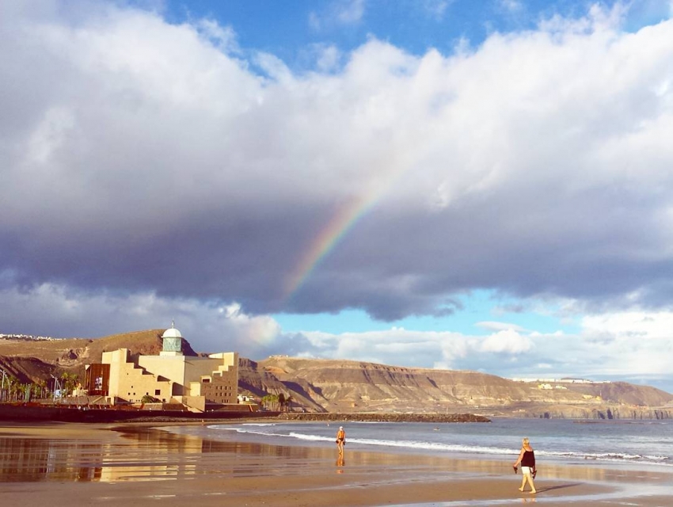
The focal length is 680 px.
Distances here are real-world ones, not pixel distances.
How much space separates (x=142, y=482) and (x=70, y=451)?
1514 cm

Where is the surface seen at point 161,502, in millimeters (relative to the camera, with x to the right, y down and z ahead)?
(-4694, 6665, 18219)

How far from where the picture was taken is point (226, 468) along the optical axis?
92.9ft

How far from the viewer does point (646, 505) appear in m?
20.2

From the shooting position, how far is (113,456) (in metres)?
33.1

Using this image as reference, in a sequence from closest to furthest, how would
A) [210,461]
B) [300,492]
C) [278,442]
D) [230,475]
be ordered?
[300,492] < [230,475] < [210,461] < [278,442]

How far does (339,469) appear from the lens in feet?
96.4

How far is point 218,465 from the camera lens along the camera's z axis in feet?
97.6

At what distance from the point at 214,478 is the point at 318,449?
22584mm

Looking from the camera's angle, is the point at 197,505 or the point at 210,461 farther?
the point at 210,461

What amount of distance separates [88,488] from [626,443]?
236 ft

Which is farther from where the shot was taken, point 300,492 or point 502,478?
point 502,478

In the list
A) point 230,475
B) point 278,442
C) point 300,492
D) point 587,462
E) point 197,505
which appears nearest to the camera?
point 197,505

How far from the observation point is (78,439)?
1977 inches

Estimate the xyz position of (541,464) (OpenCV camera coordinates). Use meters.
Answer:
(11.04, 11.33, 36.56)

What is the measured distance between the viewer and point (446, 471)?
97.1ft

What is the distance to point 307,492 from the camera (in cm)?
2142

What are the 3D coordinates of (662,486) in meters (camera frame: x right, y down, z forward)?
(12.28, 8.76, 25.66)

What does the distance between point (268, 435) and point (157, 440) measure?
73.3 ft

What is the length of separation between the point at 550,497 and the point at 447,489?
3.31 metres

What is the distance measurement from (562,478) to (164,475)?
16168mm

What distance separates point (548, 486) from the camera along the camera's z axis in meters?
24.9

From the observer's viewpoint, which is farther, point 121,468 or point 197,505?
point 121,468
